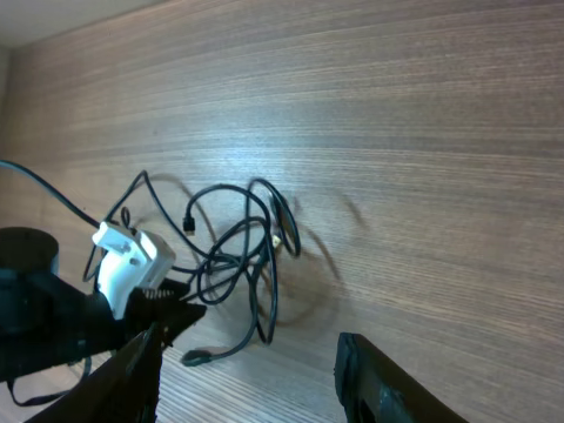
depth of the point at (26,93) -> 782 mm
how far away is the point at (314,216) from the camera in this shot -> 420 mm
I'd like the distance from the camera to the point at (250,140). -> 472 mm
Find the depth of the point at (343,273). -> 398 mm
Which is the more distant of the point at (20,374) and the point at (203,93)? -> the point at (203,93)
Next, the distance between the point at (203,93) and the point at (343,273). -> 310 mm
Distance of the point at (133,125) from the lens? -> 591 mm
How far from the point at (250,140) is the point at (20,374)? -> 332 mm
